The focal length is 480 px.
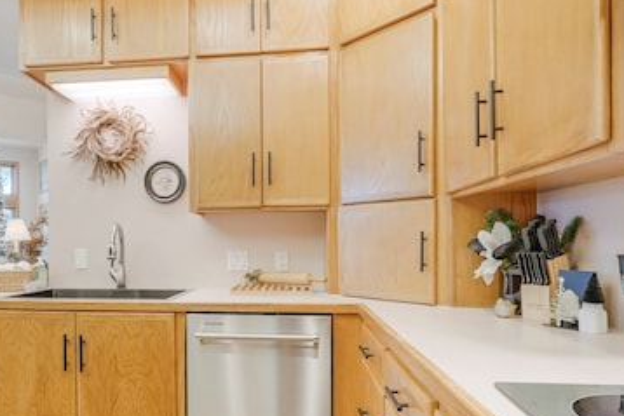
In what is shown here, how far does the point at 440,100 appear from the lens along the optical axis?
206 centimetres

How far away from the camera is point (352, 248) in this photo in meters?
2.37

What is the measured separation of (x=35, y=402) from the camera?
196 centimetres

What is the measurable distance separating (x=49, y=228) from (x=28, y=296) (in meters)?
0.60

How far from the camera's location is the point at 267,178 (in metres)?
2.42

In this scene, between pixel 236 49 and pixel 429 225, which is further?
pixel 236 49

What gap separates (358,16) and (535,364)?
5.93ft

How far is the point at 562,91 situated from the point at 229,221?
6.10 ft

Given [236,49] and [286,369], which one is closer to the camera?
[286,369]

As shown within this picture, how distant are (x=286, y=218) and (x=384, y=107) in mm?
824

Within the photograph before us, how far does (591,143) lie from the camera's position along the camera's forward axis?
1139 millimetres

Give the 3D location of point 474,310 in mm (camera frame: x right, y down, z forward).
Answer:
(601, 403, 1933)

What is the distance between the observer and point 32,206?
25.1ft

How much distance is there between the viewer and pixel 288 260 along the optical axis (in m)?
2.71

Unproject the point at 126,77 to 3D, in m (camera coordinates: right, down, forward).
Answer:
(-0.97, -0.67, 2.42)

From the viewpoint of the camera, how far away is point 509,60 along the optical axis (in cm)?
152

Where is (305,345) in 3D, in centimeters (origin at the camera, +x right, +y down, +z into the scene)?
(-4, 59, 201)

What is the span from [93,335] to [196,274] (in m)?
0.79

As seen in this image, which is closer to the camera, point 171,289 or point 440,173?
point 440,173

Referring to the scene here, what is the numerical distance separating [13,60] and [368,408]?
416 cm

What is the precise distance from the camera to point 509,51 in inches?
59.8
